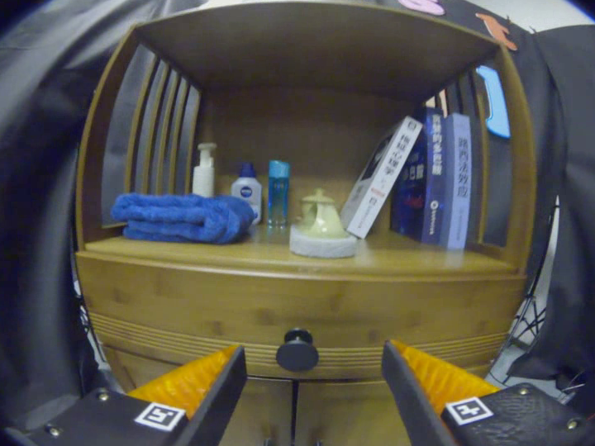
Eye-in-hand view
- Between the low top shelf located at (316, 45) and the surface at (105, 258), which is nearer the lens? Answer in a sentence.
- That's the surface at (105, 258).
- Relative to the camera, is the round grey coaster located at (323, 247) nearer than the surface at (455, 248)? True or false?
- True.
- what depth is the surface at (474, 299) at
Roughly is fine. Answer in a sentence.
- I'd estimate 0.24 m.
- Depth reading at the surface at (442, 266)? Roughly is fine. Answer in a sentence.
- The camera is 0.26 m from the surface at (442, 266).
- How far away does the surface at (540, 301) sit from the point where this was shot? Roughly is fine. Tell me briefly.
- Somewhere near 0.80 m.
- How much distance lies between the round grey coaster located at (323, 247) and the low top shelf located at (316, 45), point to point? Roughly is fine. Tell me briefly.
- approx 0.39 m
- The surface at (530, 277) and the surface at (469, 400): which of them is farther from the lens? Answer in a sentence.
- The surface at (530, 277), it's more distant.
